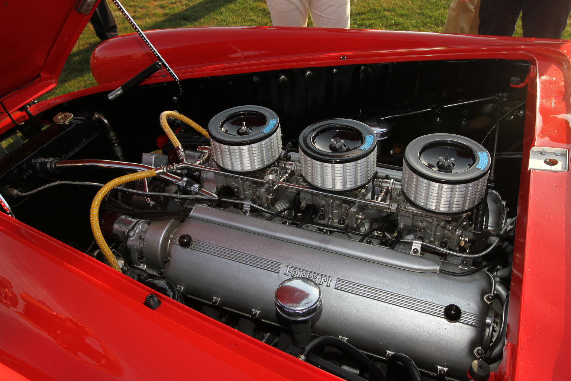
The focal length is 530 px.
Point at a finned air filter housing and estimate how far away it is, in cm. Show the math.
Pixel: (445, 172)
Edge pixels: (403, 172), (489, 172)
Span in the image = 489 - 403 = 86 px
True span ≈ 16.0 cm
Depth = focal length · true span / span in the image = 530 · 16.0 / 86 = 98.6 cm
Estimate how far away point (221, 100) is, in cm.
142.4
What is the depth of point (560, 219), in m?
0.849
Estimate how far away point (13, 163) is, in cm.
122.8
